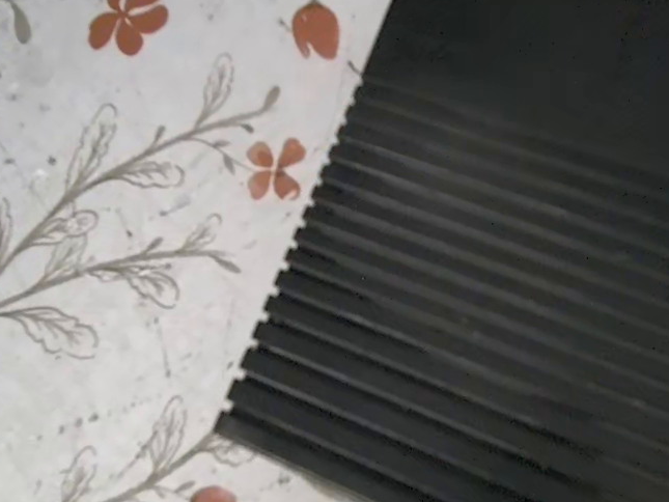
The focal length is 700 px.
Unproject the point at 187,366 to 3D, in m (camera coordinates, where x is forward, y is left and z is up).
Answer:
(0.125, 0.025, -0.019)

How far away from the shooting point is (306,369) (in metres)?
0.09

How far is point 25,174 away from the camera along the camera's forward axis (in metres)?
0.14

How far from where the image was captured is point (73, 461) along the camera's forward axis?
4.97 inches

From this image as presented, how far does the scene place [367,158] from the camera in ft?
0.32

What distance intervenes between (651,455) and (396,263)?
1.51 inches

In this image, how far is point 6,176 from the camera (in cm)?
14.6

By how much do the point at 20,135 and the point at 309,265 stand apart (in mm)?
81

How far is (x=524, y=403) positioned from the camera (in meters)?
0.08

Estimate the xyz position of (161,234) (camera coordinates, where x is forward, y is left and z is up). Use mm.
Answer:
(133, 31, 2)

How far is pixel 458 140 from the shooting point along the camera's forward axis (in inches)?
3.70

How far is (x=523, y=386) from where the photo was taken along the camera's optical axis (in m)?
0.08

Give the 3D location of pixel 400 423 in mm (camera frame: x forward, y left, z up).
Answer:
(85, -9, -20)

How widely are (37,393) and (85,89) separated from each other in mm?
56

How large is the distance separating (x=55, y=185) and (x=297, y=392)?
76 mm

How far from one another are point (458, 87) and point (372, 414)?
0.141ft

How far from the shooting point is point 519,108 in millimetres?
93

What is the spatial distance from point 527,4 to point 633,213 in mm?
31

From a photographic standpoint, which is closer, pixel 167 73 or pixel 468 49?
pixel 468 49
